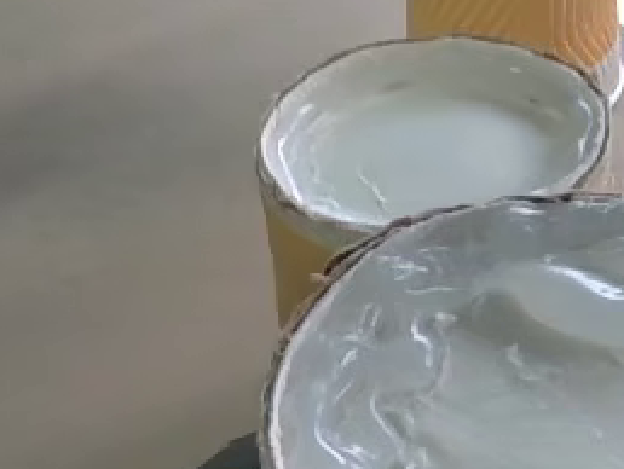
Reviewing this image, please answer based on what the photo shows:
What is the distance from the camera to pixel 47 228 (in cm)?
28.2

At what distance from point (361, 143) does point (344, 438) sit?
8.4 cm

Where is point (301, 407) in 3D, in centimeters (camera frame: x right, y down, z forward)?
(-0.1, 1.4, 7.8)

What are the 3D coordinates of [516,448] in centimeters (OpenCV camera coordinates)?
(1.6, 1.7, 7.4)

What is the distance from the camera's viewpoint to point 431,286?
3.45 inches

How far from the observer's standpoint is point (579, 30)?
0.267 metres

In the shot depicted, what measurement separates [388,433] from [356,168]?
0.077m

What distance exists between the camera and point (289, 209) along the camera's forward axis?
0.480 feet

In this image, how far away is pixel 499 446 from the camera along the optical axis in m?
0.074

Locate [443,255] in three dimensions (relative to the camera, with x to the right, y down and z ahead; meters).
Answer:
(0.013, 0.002, 0.090)

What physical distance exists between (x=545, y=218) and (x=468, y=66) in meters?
0.074

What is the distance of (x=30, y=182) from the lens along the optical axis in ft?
0.987

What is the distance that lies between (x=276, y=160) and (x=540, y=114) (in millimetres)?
42

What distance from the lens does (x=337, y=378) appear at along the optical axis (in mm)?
81

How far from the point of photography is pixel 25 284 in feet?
0.865

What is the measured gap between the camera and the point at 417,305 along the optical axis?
8.6 cm
